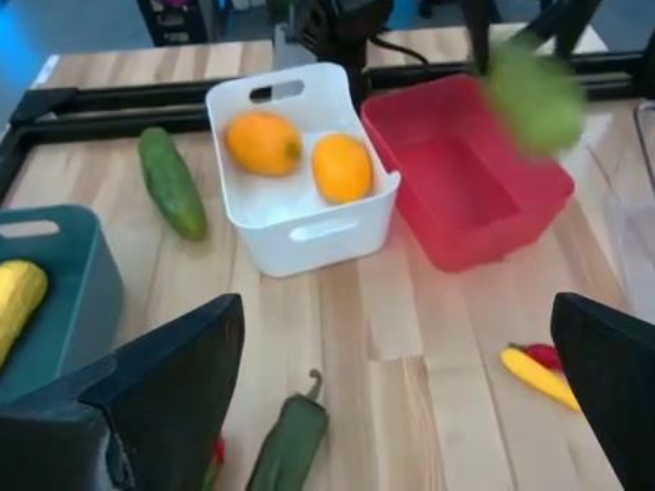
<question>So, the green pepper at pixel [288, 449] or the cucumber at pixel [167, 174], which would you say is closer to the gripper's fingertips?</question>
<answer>green pepper</answer>
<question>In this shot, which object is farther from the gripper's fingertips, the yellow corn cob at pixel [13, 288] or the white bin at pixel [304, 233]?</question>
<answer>yellow corn cob</answer>
